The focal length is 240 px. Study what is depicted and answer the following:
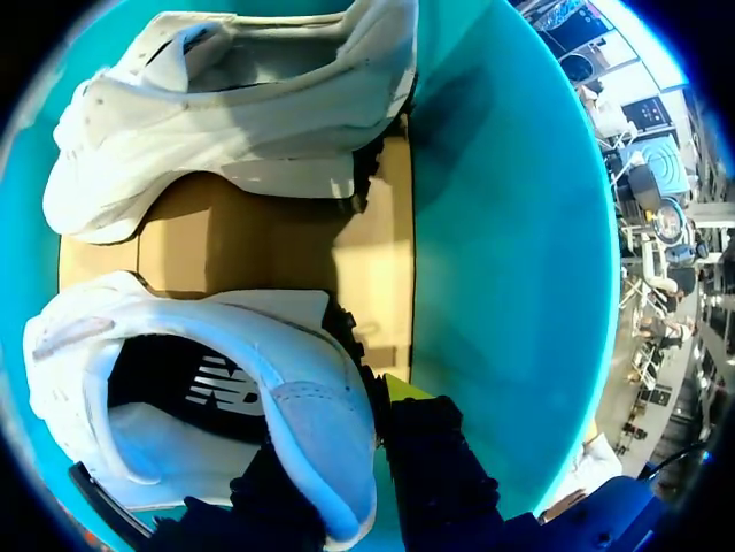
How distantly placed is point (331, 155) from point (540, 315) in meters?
0.12

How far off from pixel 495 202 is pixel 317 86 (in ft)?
0.28

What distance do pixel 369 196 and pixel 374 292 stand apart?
0.07m

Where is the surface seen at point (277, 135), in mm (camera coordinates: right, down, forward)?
(-37, -62, 85)

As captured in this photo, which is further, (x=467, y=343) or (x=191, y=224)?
(x=191, y=224)

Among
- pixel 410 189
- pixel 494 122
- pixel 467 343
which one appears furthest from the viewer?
pixel 410 189

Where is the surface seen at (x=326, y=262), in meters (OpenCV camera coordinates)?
(-0.025, -0.012, 0.157)

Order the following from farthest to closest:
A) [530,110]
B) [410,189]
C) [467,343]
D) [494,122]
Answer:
[410,189] → [467,343] → [494,122] → [530,110]

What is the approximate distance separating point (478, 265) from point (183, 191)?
0.20 metres

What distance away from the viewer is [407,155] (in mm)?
170

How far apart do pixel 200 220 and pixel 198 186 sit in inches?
1.03

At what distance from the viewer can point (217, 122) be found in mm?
66

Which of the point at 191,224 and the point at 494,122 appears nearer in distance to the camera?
the point at 494,122

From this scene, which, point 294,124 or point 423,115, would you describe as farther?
point 423,115

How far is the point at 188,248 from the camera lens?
0.13 meters

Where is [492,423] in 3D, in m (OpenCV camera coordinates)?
(0.057, 0.063, 0.084)

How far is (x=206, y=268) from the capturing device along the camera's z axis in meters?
0.14

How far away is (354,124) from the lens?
92 millimetres

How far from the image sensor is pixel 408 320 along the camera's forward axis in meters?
0.17

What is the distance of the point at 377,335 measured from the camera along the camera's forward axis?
0.17 m

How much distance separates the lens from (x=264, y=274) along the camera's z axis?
5.80 inches

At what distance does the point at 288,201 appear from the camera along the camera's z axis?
150 mm

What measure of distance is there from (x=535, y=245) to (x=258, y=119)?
113 millimetres
